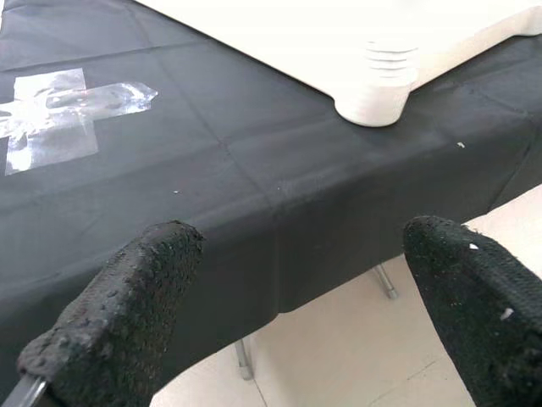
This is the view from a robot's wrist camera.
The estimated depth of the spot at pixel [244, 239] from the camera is 21.8 centimeters.
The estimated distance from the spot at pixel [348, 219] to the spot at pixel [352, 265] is 5.9 centimeters.
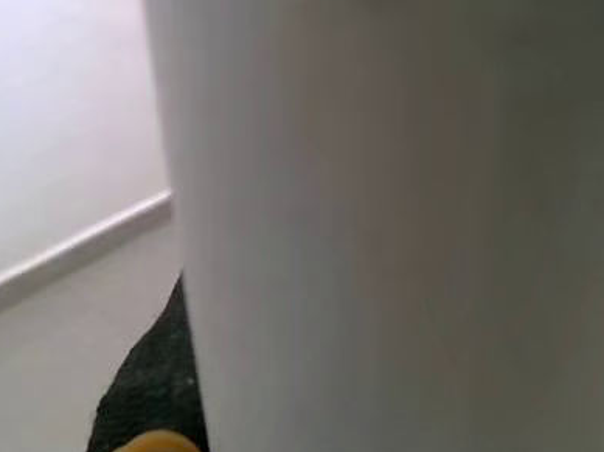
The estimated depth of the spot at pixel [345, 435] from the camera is 6.2 centimeters.
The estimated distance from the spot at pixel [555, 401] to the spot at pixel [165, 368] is 4.0 centimeters.
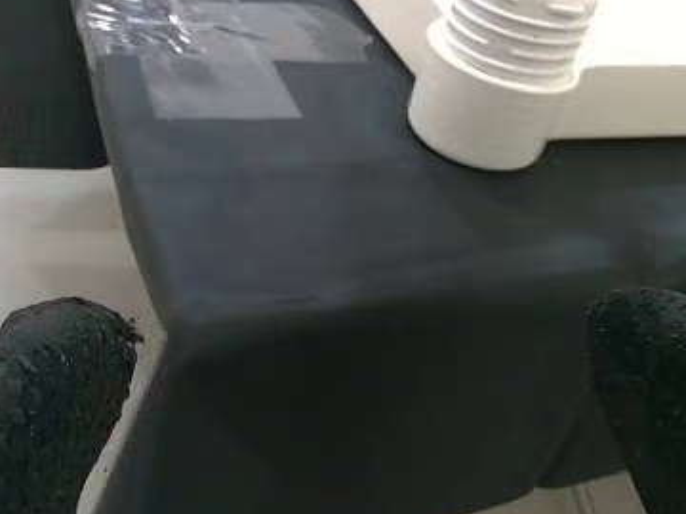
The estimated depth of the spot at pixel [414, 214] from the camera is 26.9 centimeters.
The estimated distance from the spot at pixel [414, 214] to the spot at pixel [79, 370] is 19.3 centimeters.
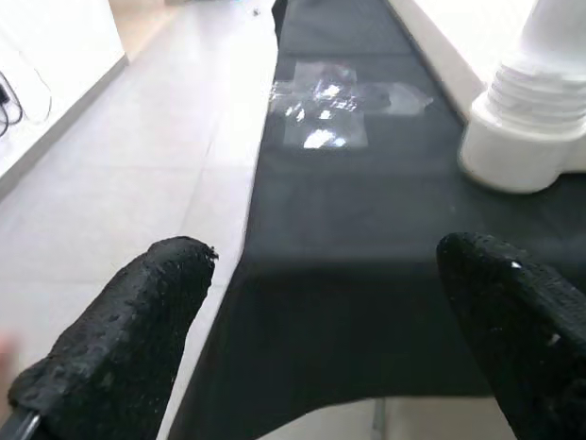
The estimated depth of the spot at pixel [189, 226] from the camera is 120.4 centimeters.
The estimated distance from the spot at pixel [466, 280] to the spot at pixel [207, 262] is 6.3 centimeters.
